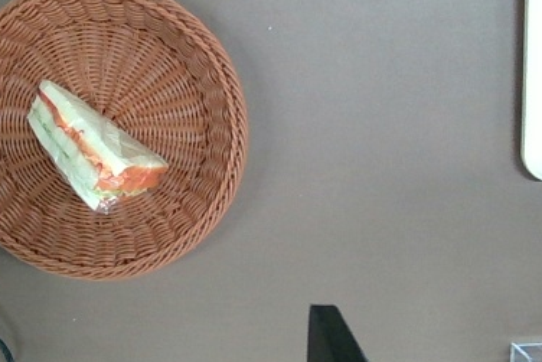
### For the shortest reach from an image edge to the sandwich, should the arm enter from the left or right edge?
left

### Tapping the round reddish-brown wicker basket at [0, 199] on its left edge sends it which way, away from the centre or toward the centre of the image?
toward the centre

